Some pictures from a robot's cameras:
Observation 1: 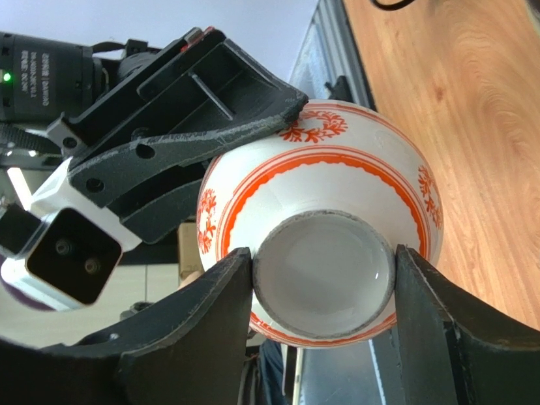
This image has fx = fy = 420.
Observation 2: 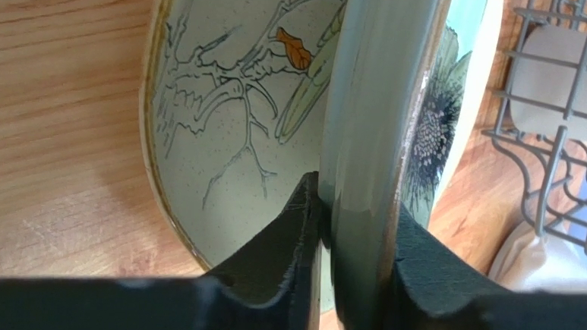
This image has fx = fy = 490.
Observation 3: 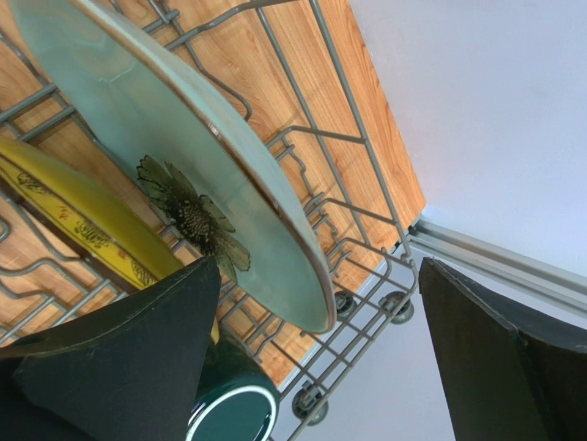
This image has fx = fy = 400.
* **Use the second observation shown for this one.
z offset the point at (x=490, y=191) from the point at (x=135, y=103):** 0.27 m
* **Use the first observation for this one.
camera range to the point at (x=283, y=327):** 0.15 m
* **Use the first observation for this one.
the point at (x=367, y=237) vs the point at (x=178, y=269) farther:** the point at (x=178, y=269)
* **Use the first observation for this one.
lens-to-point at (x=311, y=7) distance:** 0.81 m
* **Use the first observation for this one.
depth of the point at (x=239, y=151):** 0.17 m
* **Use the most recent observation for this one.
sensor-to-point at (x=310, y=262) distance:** 0.13 m
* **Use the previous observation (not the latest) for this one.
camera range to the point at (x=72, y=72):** 0.13 m
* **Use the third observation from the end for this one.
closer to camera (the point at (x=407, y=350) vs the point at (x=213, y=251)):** the point at (x=407, y=350)
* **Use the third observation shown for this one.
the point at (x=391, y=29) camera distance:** 0.33 m
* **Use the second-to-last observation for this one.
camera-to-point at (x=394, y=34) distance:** 0.09 m
